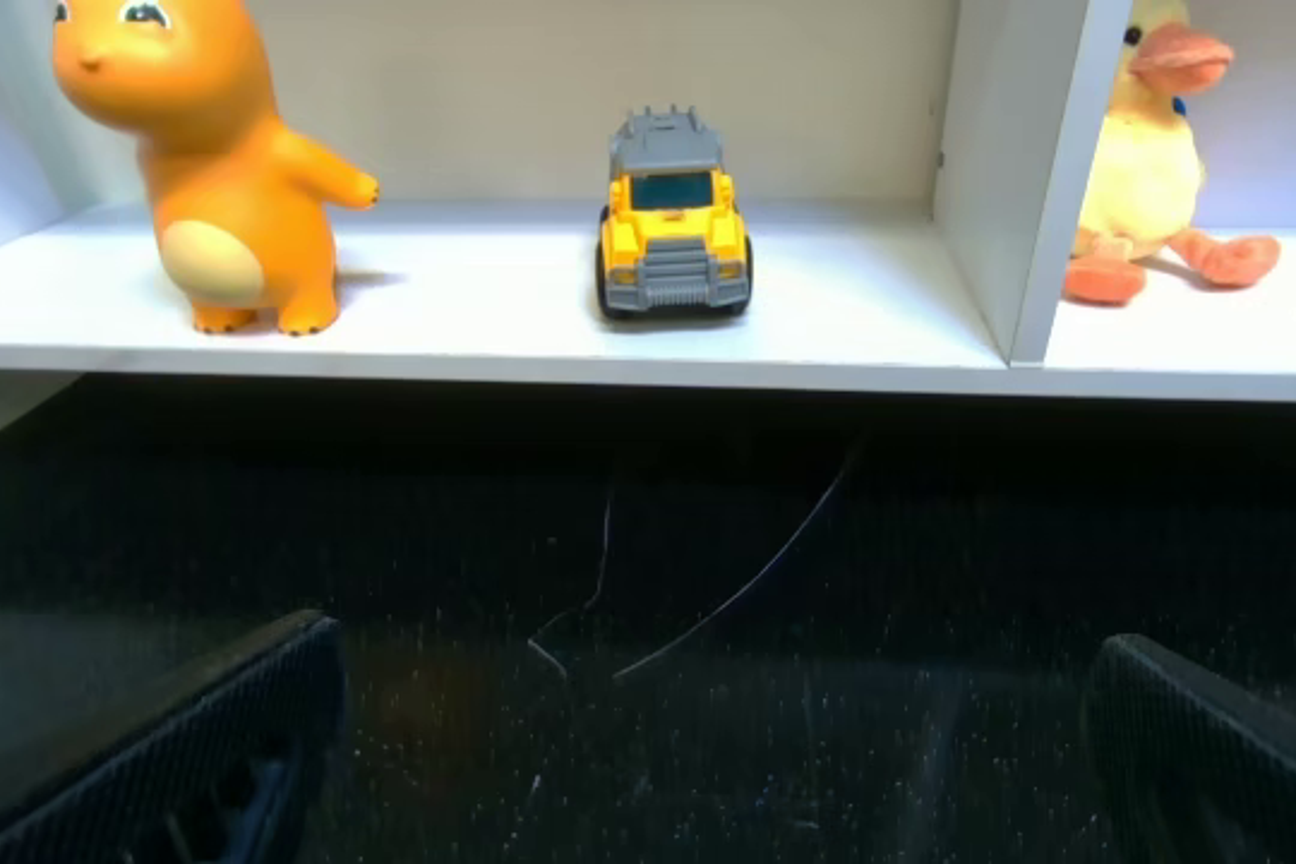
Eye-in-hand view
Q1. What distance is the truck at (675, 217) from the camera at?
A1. 30.1 centimetres

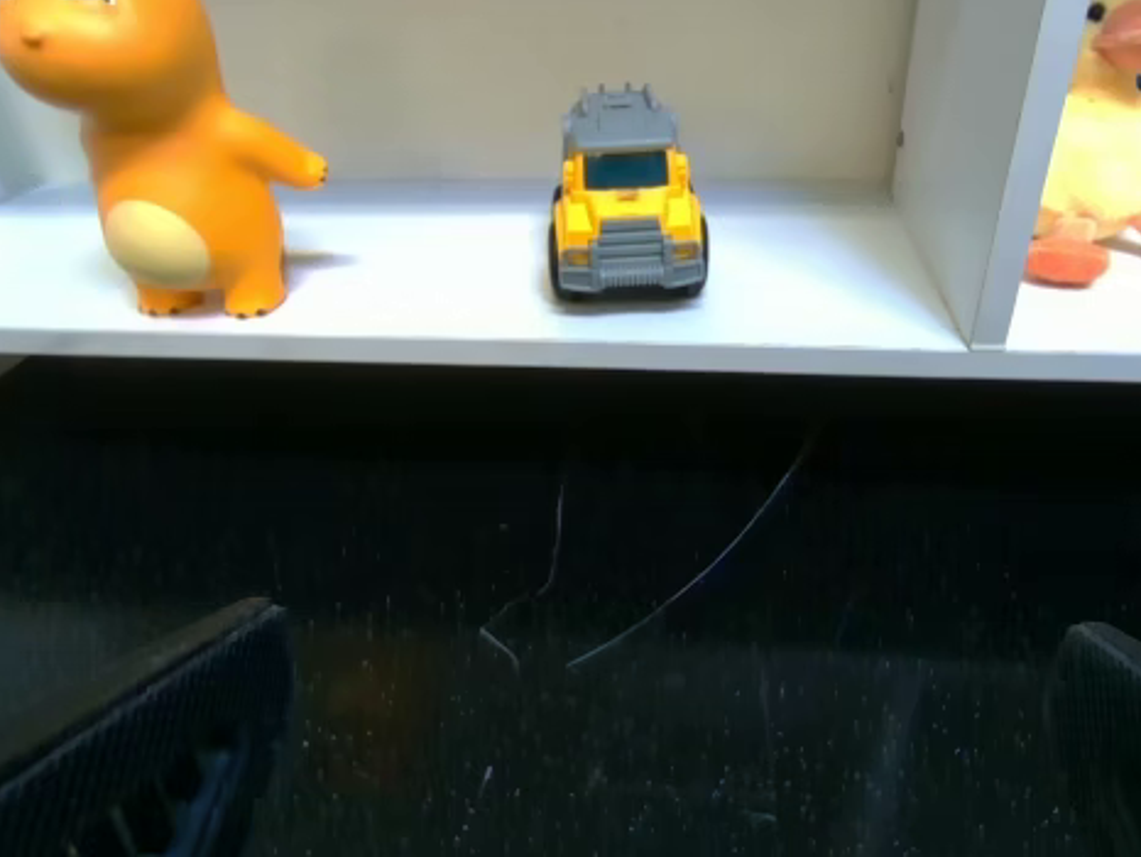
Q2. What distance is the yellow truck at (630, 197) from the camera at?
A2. 30.1 centimetres

